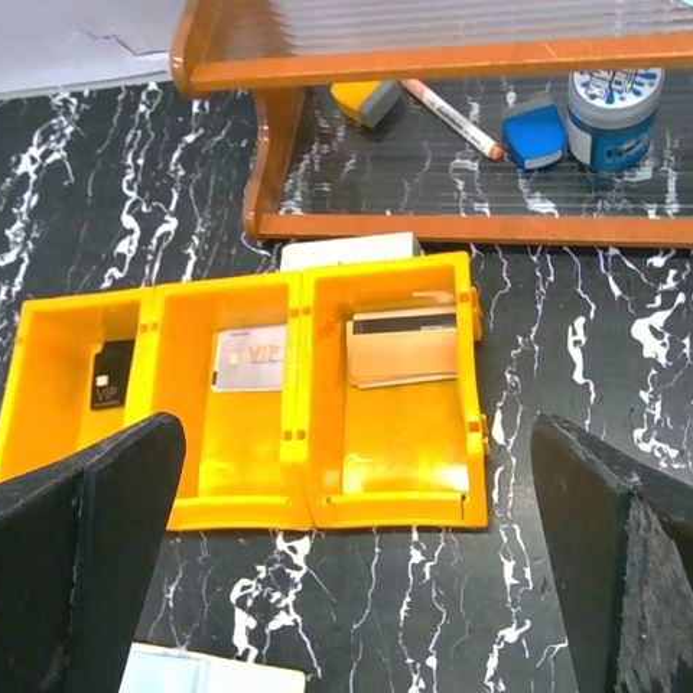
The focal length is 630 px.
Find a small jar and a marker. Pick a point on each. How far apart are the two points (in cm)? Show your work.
Small jar: pixel (611, 94), depth: about 43.0 cm
Marker: pixel (484, 143), depth: about 51.3 cm
Offset in the image plane: about 7.5 cm
Depth offset = 51.3 - 43.0 = 8.3 cm
Distance = sqrt(offset in the image plane^2 + depth offset^2) = sqrt(7.5^2 + 8.3^2) = 11.2 cm
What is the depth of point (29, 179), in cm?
66.4
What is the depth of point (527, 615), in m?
0.416
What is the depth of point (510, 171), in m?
0.524
